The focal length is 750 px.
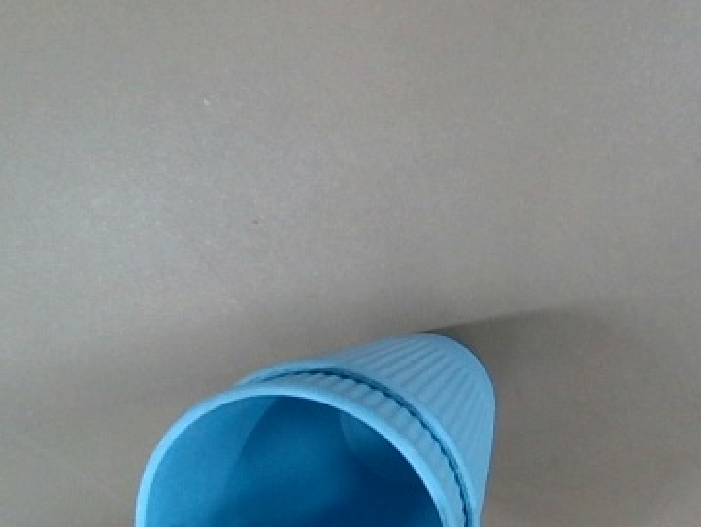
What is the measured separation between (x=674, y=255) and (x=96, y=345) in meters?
0.25

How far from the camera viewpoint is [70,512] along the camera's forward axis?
1.212 feet

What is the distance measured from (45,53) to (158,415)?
0.16 m

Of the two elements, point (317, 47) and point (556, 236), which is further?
point (317, 47)

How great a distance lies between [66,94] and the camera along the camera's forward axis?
340 mm

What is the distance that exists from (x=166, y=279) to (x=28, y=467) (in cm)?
12.3

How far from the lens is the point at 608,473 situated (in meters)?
0.27

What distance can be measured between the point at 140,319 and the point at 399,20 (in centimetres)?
16.8

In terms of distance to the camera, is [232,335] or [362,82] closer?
[362,82]

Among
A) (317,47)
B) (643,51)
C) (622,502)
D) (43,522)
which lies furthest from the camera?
(43,522)

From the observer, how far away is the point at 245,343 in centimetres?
32.4

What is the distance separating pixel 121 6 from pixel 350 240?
0.13 meters

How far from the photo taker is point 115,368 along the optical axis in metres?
0.35

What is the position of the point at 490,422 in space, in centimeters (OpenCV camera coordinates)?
(4.8, 5.5, 25.5)

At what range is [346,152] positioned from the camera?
0.30 metres

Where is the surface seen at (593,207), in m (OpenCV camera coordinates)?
(0.088, -0.021, 0.265)

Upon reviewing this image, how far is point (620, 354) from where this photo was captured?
0.878 feet

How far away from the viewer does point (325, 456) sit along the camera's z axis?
259 mm

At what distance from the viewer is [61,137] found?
0.34 metres

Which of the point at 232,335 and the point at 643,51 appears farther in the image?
the point at 232,335

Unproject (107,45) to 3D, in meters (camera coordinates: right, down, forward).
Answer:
(-0.098, -0.089, 0.329)

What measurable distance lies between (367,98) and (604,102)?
89 millimetres

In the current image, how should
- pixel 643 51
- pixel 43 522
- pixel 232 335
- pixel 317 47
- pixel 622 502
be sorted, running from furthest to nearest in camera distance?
pixel 43 522 > pixel 232 335 > pixel 317 47 > pixel 622 502 > pixel 643 51
